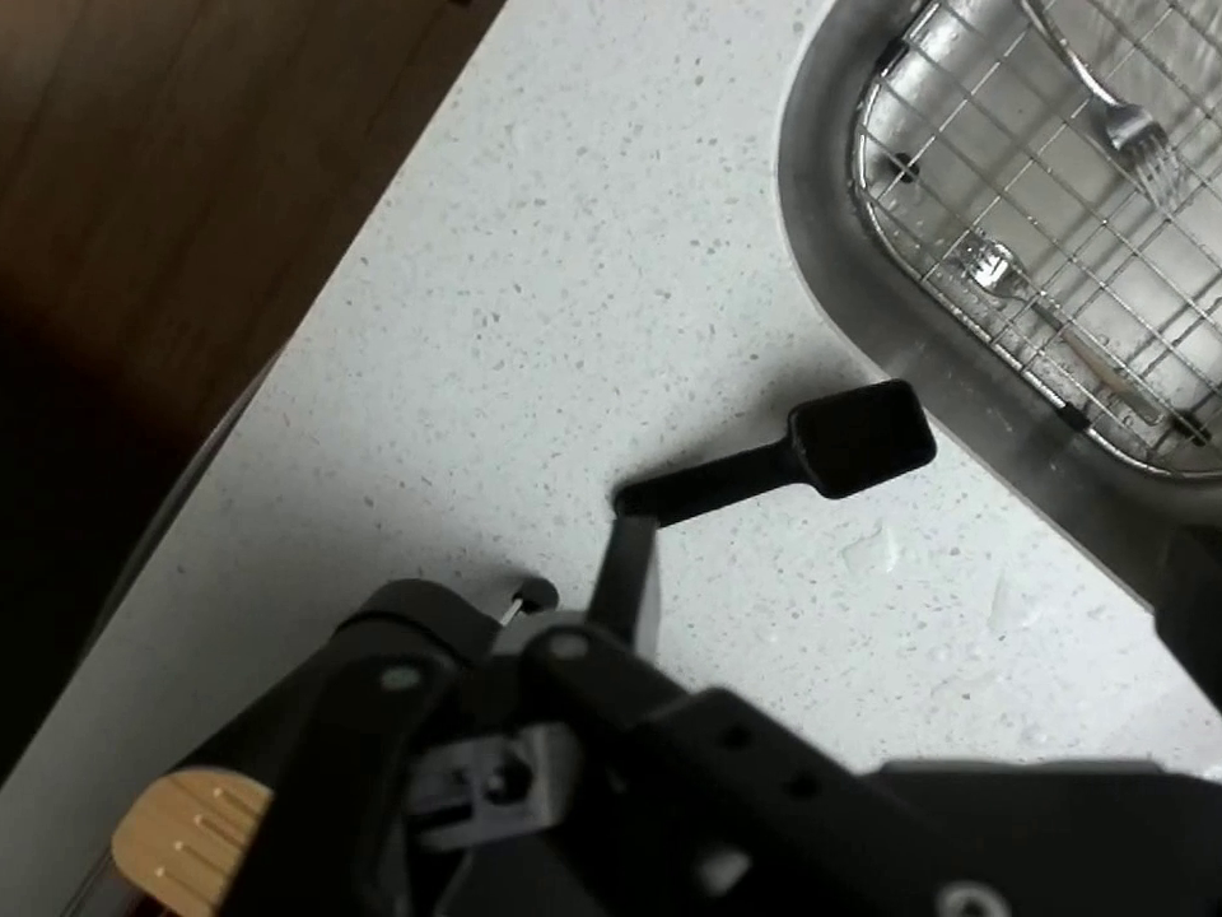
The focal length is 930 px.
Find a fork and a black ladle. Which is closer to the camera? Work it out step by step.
Fork: pixel (1137, 138), depth ≈ 55.9 cm
Black ladle: pixel (859, 441), depth ≈ 38.6 cm
Compare the depths: 38.6 < 55.9
Answer: black ladle
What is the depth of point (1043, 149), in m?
0.572
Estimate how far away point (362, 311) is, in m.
0.425
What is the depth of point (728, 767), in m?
0.088
